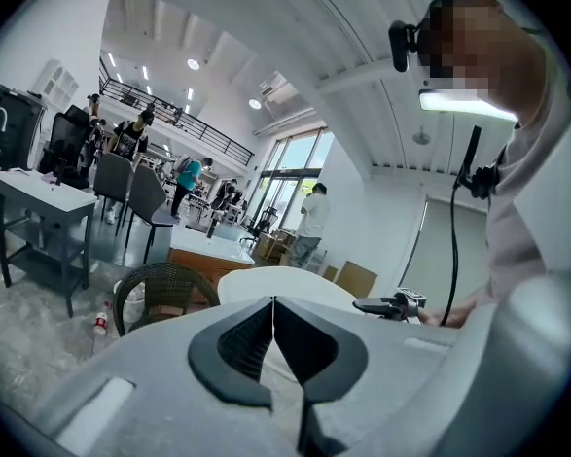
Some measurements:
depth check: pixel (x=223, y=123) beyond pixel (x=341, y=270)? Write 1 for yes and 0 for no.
1

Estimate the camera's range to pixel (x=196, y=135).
Roughly 17.0 feet from the viewpoint.

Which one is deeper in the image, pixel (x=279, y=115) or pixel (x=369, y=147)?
Looks like pixel (x=279, y=115).

